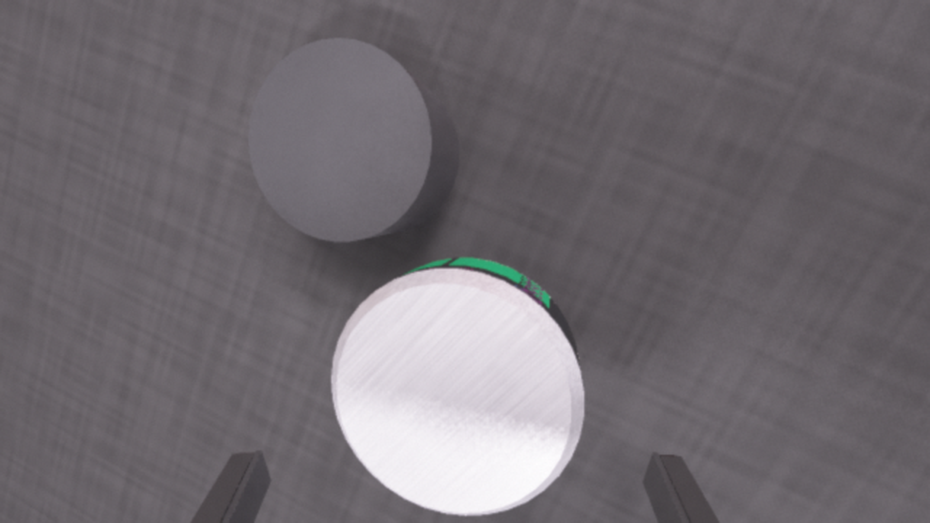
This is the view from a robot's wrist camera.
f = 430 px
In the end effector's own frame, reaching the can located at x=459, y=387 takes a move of 0.00 metres to the right, 0.01 metres up and 0.02 metres forward.
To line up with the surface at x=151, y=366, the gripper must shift left.
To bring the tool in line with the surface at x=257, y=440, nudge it left.
